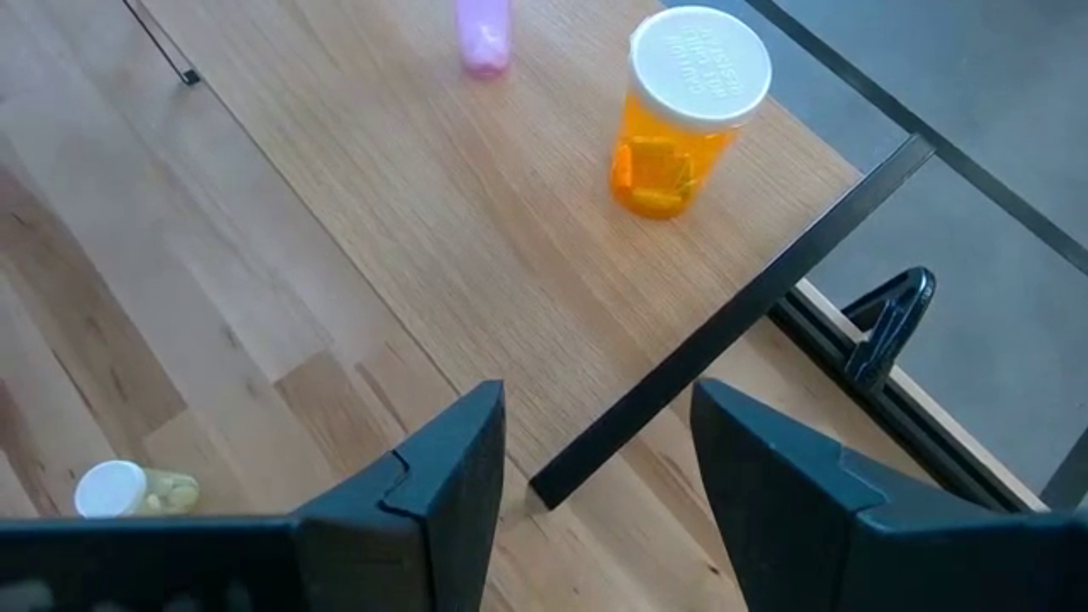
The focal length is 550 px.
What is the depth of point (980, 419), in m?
1.256
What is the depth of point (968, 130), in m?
1.577
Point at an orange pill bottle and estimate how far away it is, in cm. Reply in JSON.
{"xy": [697, 60], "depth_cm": 17.2}
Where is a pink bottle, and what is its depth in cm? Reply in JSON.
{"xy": [488, 36], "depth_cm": 22.7}
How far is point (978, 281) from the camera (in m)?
1.392
